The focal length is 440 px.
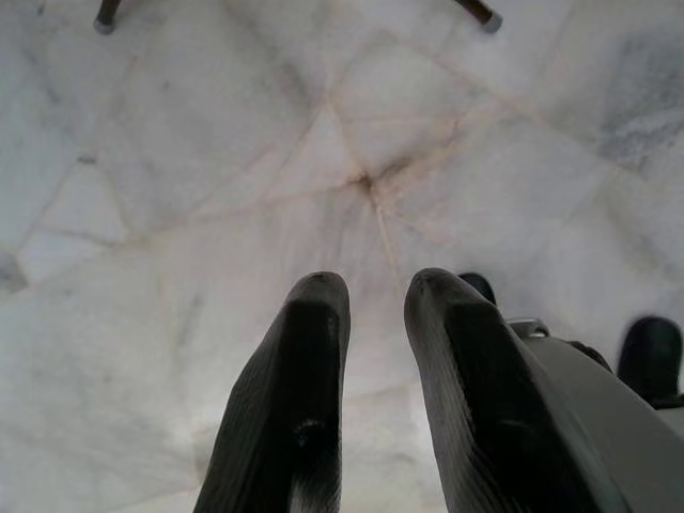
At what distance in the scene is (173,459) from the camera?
0.692m

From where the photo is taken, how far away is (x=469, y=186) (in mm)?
668

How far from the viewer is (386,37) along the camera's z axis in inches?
27.35

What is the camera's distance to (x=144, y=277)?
70.9 centimetres

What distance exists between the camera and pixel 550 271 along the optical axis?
0.650 meters

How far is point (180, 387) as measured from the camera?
696 millimetres

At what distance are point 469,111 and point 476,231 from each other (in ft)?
0.614

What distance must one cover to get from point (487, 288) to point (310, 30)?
1.637ft

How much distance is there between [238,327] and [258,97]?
0.373 m

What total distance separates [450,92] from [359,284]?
1.092ft

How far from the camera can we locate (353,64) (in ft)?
2.287

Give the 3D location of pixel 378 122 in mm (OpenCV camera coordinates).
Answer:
(52, -210, 688)

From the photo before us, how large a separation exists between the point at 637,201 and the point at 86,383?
0.913 m

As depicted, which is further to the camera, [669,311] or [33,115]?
[33,115]

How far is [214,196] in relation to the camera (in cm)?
70.5

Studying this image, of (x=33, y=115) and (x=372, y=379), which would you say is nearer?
(x=372, y=379)

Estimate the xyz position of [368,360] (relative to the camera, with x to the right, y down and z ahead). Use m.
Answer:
(0.034, 0.162, 0.667)

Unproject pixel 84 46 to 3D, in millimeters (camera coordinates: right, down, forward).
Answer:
(-482, -385, 797)

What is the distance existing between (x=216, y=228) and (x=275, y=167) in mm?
136

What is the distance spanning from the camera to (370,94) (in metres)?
0.692

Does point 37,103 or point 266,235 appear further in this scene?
point 37,103
